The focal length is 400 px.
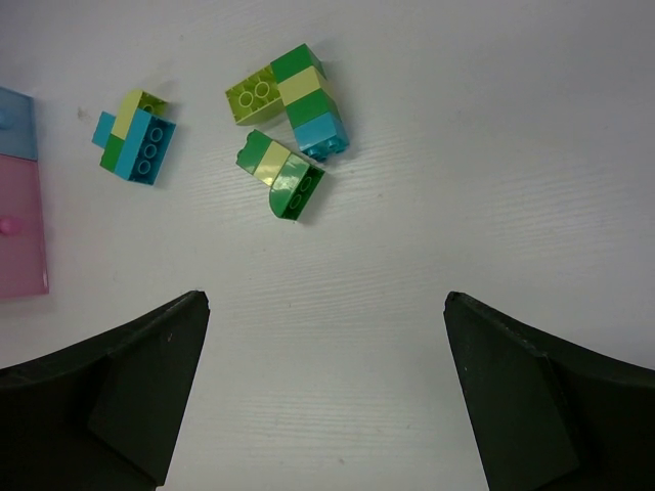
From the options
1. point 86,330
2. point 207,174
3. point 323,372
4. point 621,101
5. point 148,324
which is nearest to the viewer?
point 148,324

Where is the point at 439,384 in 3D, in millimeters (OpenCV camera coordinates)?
(84, 102, 292)

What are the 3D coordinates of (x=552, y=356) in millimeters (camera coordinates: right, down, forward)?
(48, 24, 84)

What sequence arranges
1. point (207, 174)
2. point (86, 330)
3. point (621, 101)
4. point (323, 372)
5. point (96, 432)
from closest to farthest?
point (96, 432) < point (621, 101) < point (323, 372) < point (207, 174) < point (86, 330)

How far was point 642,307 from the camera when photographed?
9.86 inches

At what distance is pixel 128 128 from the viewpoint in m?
0.356

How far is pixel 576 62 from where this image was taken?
0.265 meters

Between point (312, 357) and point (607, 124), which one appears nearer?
point (607, 124)

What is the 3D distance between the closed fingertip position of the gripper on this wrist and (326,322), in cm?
17.9

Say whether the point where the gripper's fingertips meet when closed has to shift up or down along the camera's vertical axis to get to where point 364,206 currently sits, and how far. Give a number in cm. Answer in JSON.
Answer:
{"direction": "up", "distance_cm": 5.0}

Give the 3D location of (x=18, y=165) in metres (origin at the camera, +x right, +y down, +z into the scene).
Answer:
(-0.323, -0.083, 0.422)

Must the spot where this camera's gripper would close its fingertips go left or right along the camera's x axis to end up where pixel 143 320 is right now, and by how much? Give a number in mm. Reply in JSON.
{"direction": "left", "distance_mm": 51}

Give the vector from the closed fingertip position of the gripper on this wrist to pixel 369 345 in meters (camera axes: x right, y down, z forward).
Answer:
(0.035, 0.057, 0.161)

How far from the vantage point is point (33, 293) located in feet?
1.371

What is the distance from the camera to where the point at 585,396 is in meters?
0.067

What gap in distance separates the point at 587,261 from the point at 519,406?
214 millimetres

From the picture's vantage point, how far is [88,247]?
414mm

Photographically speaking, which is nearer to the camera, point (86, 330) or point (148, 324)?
point (148, 324)

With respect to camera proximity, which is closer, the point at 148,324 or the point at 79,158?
the point at 148,324

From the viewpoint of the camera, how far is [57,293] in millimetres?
429

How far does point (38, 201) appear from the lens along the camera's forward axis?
17.20 inches

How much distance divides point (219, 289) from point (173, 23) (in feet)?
0.844

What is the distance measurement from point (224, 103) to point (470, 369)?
0.317 m

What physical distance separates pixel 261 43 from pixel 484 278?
26.7cm

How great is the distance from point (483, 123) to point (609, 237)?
11.1 centimetres

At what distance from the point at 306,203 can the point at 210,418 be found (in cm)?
21.2

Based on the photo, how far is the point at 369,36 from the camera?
31.4 cm
